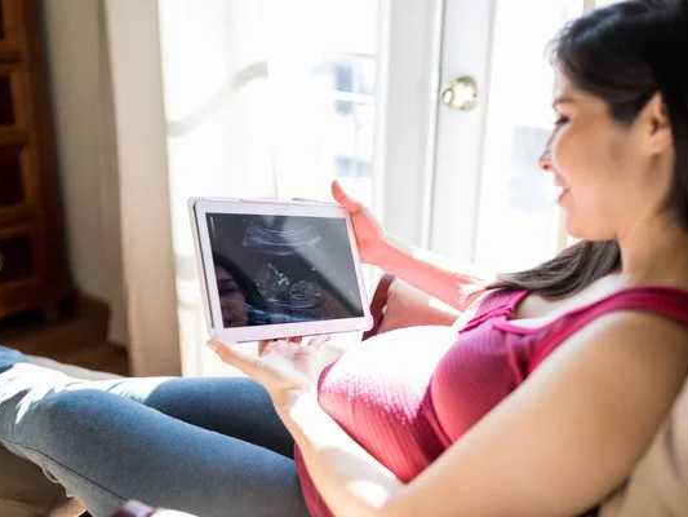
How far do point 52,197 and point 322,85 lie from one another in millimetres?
1059

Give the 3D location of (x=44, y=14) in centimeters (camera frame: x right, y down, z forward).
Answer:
(-89, -73, 236)

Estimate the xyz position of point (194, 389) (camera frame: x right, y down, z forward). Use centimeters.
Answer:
(-23, 20, 122)

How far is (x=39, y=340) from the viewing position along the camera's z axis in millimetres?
2386

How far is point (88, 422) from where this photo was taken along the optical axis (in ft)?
3.33

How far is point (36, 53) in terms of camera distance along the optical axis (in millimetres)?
2262

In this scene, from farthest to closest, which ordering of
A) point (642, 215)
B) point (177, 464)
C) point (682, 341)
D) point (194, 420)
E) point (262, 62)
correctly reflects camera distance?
1. point (262, 62)
2. point (194, 420)
3. point (177, 464)
4. point (642, 215)
5. point (682, 341)

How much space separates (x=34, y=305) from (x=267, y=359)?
5.43 feet

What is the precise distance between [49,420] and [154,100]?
41.5 inches

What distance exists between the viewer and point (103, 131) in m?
2.18

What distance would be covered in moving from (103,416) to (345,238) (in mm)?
419

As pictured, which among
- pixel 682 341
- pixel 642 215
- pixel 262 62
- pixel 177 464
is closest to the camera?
pixel 682 341

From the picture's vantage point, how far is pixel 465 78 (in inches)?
60.1

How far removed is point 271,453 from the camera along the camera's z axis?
39.6 inches

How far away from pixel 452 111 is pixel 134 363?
1.10 meters

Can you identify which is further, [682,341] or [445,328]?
[445,328]

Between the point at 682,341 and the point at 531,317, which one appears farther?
the point at 531,317

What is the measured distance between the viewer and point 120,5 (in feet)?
6.27

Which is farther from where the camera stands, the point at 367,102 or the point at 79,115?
the point at 79,115

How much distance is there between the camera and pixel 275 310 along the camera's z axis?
1071 mm

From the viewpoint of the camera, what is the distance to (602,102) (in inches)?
30.2

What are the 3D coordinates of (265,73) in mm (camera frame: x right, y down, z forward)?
(-167, -393, 1664)

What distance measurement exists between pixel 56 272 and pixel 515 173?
155cm
